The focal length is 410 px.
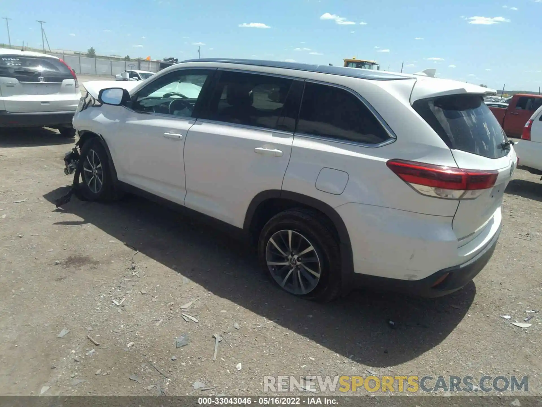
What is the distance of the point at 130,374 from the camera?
2.58 m

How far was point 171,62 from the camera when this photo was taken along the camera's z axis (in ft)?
83.3

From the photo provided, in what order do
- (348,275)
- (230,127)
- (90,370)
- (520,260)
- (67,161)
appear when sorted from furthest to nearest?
(67,161), (520,260), (230,127), (348,275), (90,370)

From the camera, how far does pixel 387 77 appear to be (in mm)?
3053

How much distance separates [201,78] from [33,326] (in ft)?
8.61

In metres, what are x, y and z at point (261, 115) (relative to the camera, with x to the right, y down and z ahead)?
(-0.08, -0.76, 3.54)

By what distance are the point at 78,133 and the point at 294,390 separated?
14.6 feet

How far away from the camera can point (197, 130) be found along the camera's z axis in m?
3.87

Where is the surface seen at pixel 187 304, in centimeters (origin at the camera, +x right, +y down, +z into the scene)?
(-68, 82, 331)

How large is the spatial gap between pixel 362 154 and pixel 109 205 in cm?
362

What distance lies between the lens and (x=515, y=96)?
49.4ft

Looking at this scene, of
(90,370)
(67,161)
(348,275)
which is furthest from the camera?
(67,161)

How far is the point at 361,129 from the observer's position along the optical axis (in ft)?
9.77

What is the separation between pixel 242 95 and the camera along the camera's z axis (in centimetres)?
373

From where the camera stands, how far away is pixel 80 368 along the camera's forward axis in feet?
8.52

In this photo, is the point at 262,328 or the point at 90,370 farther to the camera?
the point at 262,328

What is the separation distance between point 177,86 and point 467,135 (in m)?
3.14

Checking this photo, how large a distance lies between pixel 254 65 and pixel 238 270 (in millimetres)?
1905

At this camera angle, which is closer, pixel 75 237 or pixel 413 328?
pixel 413 328

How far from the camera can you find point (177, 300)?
3363 mm

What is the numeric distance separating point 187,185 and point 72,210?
1.88m

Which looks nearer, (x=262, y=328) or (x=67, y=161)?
(x=262, y=328)

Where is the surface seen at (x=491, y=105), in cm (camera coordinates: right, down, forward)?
(902, -399, 1675)
